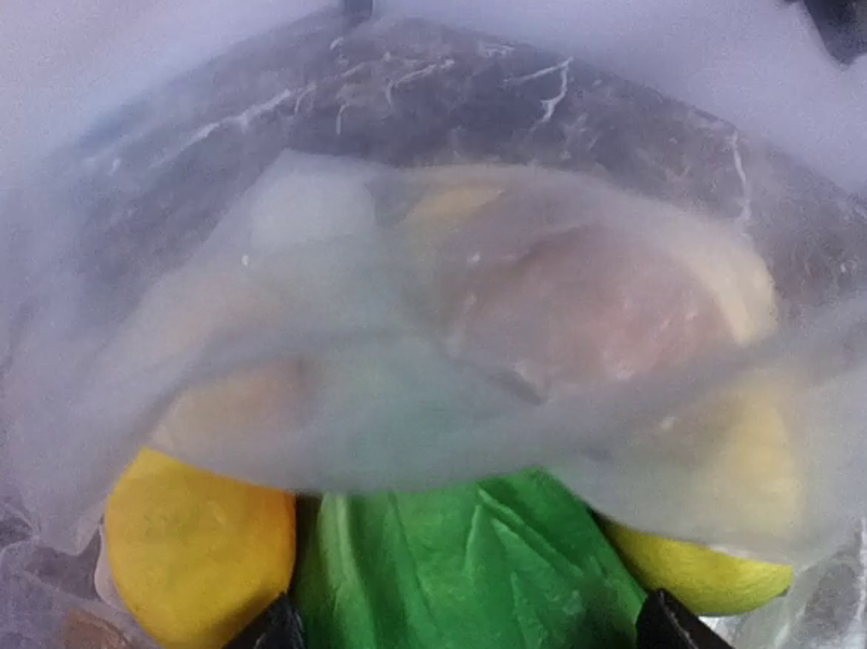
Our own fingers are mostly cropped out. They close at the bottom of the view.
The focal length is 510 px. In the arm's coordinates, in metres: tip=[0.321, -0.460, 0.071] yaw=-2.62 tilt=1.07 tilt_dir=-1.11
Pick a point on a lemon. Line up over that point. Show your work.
Lemon: at (198, 540)
Going straight down, the gripper lands at: (472, 622)
Gap right in the image ≈ -0.059 m
Gap up in the image ≈ 0.012 m
Image right, in the arm's axes = (cos(yaw), sin(yaw)) = (cos(-2.62), sin(-2.62)) = (-0.867, -0.498)
Image up, in the arm's axes = (-sin(yaw), cos(yaw)) = (0.498, -0.867)
Move = gap right × image right + gap up × image up = -0.059 × (-0.867, -0.498) + 0.012 × (0.498, -0.867) = (0.057, 0.019) m
New position = tip + move = (0.321, -0.460) + (0.057, 0.019) = (0.378, -0.441) m
Length of the move = √(0.057² + 0.019²) = 0.060 m
Already lined up (within 0.02 m)? 0.060 ≥ 0.02, so no
